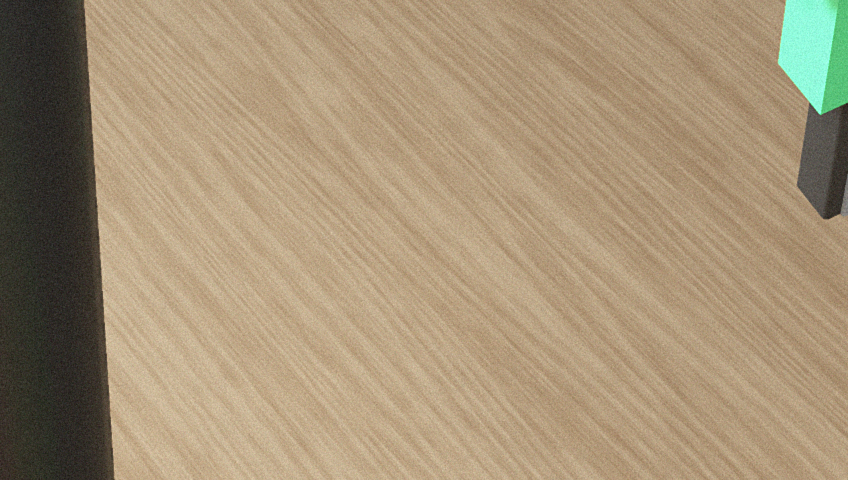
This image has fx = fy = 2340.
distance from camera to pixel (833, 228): 221 centimeters.
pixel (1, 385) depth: 46 centimeters.
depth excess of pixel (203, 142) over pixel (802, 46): 160 centimeters.
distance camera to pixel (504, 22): 244 centimeters.
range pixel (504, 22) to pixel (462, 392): 54 centimeters.
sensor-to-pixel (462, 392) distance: 204 centimeters.
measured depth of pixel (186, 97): 234 centimeters.
